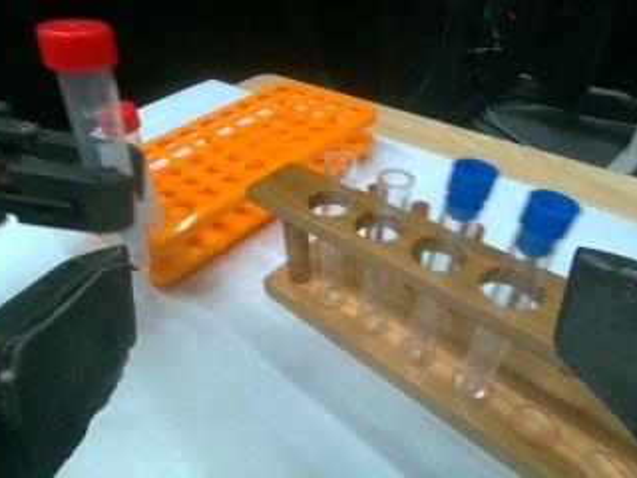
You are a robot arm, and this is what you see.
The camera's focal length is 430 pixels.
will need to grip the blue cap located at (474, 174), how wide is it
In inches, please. 0.6 inches
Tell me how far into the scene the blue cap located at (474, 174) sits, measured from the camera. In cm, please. 15.1 centimetres
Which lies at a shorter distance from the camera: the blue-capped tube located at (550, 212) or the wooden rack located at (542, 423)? the blue-capped tube
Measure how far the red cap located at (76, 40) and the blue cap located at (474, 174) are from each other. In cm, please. 13.4 centimetres
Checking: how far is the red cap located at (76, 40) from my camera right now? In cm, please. 12.7 centimetres
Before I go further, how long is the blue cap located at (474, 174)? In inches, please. 0.9 inches
